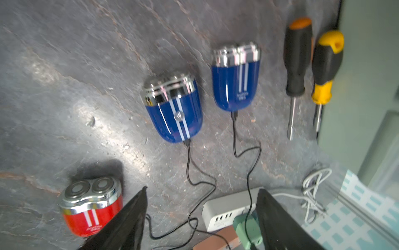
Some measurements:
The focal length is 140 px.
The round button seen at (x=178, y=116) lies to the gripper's left.
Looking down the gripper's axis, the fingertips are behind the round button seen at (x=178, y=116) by 6.5 cm.
